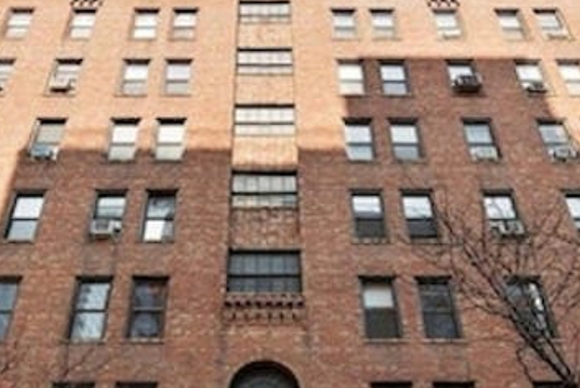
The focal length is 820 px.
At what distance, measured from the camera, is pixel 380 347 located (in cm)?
1927

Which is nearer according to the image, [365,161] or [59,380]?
[59,380]

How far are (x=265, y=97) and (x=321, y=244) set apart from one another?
21.5ft

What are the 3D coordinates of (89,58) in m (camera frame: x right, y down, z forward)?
(-6.71, -4.55, 27.38)

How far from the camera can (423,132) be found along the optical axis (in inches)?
994

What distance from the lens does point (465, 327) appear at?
19.9 meters

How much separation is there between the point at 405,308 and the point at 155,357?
6.14 meters

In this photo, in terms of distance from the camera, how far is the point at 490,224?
22.5 metres

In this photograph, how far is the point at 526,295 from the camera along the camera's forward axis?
1437 centimetres

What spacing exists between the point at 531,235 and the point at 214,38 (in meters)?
12.7

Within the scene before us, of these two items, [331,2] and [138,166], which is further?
[331,2]

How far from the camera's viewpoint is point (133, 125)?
82.1 ft

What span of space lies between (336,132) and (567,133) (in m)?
6.87

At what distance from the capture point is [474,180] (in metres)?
23.7

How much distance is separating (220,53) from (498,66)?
9099mm

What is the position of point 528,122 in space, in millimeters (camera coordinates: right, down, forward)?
(7080, -2112, 25792)

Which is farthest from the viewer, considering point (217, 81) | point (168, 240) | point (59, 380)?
point (217, 81)

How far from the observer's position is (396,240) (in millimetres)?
21830

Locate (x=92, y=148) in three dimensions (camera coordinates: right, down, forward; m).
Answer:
(-5.81, -1.34, 24.00)

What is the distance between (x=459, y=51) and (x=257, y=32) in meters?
6.85

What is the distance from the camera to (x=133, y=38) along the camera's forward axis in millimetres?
28668

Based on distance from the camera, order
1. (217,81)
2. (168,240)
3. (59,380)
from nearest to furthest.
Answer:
(59,380)
(168,240)
(217,81)

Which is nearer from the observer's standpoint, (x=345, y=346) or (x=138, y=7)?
(x=345, y=346)
